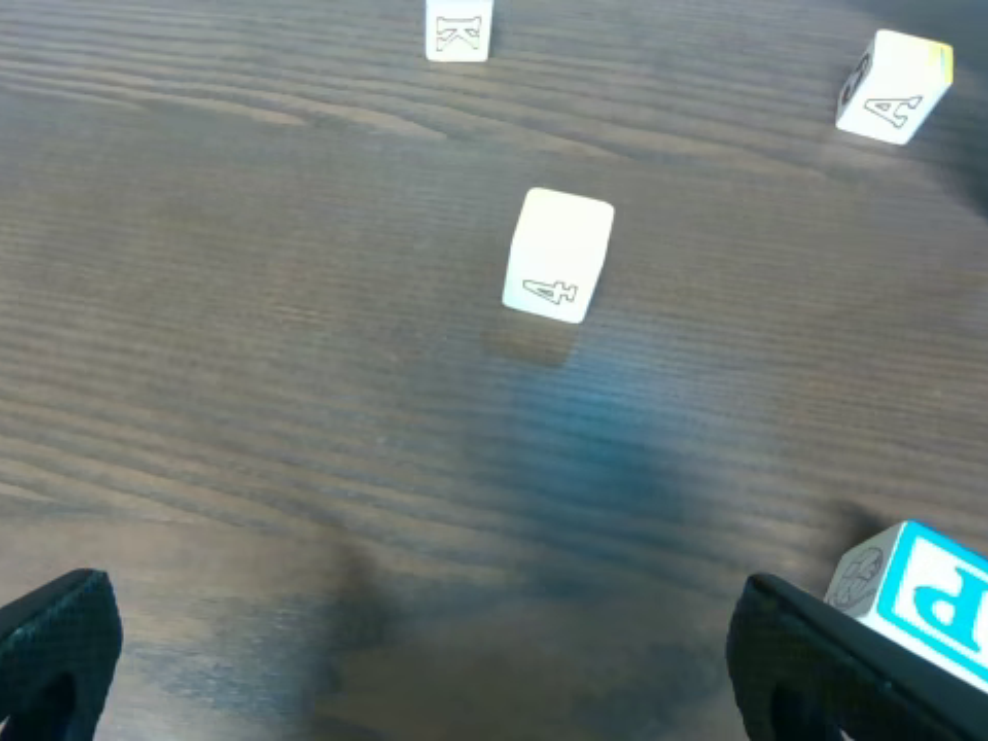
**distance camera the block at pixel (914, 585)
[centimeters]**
Roughly 15.7 centimeters

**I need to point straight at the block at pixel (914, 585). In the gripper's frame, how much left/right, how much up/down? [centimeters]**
Right 11.9 centimeters, then down 4.3 centimeters

